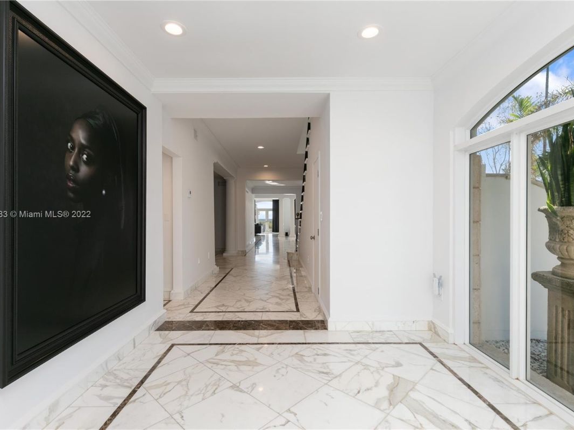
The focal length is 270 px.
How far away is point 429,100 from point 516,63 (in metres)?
1.06

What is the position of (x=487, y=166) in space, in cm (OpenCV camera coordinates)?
(183, -44, 251)

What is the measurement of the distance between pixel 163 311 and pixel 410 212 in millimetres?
3122

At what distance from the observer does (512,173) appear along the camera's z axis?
6.96 feet

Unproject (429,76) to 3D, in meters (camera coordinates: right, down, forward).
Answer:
(1.53, -1.50, 2.94)

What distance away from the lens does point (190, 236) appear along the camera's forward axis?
14.7ft

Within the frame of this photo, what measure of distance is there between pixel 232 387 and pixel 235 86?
113 inches

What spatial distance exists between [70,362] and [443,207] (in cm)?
348

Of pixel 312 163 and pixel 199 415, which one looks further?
pixel 312 163

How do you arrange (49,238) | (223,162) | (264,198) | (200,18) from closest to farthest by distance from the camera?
(49,238), (200,18), (223,162), (264,198)

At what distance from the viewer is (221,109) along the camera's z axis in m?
3.45

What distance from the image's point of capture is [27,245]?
149 cm

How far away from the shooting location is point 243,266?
274 inches

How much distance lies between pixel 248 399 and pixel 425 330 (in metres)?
2.17

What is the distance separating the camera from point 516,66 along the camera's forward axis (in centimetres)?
200

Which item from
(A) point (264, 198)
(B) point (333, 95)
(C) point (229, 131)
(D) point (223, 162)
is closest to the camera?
(B) point (333, 95)

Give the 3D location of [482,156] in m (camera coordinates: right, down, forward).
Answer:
(1.83, -0.55, 2.56)

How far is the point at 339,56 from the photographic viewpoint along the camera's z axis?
2552mm

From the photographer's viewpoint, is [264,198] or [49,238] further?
[264,198]

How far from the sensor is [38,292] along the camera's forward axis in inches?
61.3

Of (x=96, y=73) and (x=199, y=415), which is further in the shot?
(x=96, y=73)

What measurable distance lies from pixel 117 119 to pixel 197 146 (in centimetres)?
251

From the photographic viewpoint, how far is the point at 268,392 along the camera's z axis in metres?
1.96
